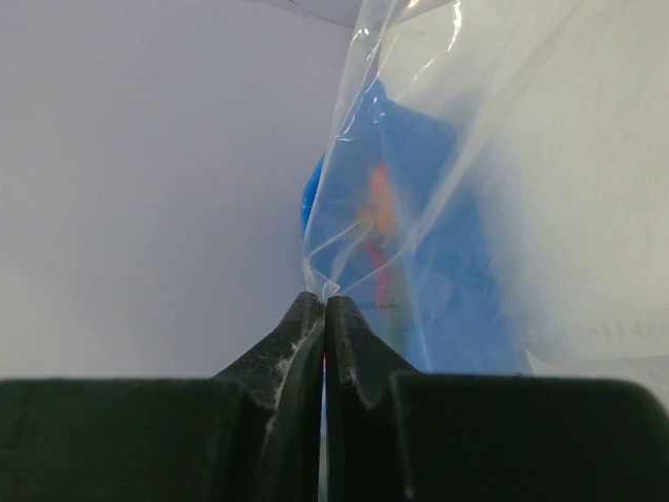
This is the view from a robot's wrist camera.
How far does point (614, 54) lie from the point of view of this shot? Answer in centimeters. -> 36.3cm
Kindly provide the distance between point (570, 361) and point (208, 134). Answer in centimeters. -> 53.0cm
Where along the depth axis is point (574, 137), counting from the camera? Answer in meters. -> 0.390m
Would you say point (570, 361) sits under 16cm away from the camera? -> no
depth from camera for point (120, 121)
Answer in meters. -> 0.603m
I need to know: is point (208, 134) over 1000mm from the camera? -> no
